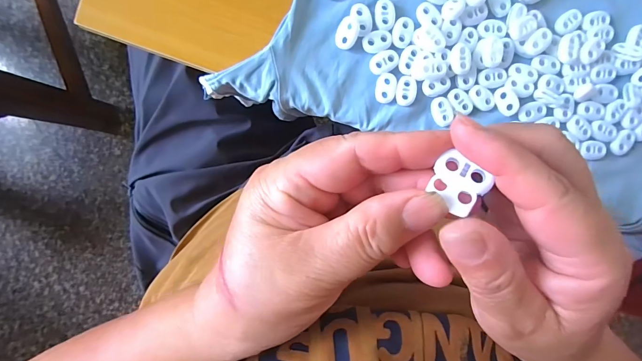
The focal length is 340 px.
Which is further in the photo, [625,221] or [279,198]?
[625,221]

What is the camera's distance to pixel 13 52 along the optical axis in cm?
75.8

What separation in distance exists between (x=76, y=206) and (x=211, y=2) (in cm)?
74.4

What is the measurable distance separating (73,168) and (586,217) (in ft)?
3.04

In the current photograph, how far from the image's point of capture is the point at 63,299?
816 mm

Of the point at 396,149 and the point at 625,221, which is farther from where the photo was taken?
the point at 625,221

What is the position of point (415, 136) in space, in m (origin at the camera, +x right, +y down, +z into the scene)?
(0.036, -0.017, 0.126)

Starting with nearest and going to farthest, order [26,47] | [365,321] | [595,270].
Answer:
[595,270] → [365,321] → [26,47]

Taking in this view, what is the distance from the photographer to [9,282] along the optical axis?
0.79 m

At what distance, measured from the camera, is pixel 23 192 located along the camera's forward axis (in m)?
0.77

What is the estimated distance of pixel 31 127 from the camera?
30.73 inches

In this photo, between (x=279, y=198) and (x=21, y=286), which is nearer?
(x=279, y=198)

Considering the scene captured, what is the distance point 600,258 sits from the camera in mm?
113

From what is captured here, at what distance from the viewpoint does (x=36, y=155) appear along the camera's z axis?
768 mm

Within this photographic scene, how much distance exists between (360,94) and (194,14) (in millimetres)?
133

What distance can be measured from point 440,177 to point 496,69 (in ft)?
0.57

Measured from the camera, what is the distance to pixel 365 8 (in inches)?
9.70

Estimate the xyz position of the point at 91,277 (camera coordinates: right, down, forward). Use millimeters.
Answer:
(-534, 228, 812)

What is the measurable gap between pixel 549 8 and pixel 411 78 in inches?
5.03

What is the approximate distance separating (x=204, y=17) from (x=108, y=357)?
0.735 ft

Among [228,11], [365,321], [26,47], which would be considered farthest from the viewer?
[26,47]

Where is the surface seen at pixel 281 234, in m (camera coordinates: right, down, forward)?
(-0.015, 0.021, 0.132)

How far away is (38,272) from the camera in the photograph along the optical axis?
0.79 metres
